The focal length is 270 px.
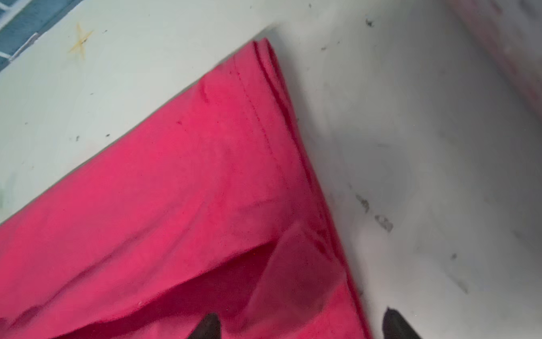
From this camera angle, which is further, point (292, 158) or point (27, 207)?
point (27, 207)

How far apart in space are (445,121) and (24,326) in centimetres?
29.4

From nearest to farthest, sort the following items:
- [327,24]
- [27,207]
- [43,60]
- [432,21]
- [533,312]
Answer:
[533,312], [432,21], [327,24], [27,207], [43,60]

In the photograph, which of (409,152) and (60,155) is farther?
(60,155)

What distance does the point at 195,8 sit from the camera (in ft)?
0.607

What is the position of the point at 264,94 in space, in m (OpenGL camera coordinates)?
(-0.003, 0.035, -0.138)

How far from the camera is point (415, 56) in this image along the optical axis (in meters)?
0.120

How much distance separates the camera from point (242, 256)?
0.142m

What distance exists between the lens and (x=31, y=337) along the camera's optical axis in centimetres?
20.0

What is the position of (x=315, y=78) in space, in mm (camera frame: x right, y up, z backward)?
(25, 45, -142)

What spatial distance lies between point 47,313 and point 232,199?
0.156 meters

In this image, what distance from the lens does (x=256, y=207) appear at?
5.49 inches

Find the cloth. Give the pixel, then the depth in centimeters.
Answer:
(177,190), 16.7 centimeters

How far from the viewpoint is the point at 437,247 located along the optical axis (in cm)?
10.9

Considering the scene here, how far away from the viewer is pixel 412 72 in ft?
0.394

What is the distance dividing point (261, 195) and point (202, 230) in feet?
0.129

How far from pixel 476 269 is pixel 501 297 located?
0.012m

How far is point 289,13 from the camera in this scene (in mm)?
153
